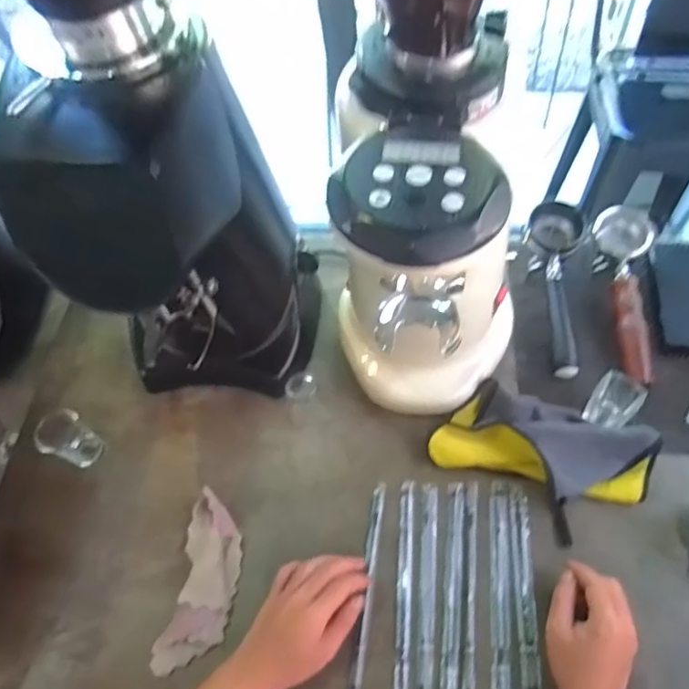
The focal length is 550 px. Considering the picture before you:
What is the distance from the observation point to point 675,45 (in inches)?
45.29

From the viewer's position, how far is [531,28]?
2219mm

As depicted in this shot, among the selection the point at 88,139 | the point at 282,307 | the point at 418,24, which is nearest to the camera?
the point at 418,24

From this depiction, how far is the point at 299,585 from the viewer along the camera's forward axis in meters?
0.51

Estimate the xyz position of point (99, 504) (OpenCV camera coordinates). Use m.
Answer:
(-0.266, 0.181, 0.624)

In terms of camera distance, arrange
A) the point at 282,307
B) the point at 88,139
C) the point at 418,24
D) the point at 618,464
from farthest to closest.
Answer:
the point at 282,307
the point at 618,464
the point at 88,139
the point at 418,24

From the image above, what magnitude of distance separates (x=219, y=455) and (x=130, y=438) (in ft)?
0.37

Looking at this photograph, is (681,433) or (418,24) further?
(681,433)

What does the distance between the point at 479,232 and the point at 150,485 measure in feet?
1.54

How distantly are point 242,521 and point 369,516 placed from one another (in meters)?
0.14

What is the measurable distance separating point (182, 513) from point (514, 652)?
0.37 m

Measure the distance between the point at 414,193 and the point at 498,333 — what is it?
33.2 centimetres

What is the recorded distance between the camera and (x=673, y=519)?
1.708ft

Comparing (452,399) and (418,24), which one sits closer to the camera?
(418,24)

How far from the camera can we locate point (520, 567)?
0.53 meters

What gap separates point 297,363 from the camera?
0.66 meters

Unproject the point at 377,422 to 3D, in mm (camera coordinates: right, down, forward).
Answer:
(42, 96, 638)

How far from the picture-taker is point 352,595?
19.82 inches

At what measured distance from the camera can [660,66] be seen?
3.512ft

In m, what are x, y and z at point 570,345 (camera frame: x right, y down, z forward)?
(0.273, 0.004, 0.632)

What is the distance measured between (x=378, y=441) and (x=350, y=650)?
0.724ft

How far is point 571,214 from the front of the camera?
655 mm

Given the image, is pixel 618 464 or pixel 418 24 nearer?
pixel 418 24
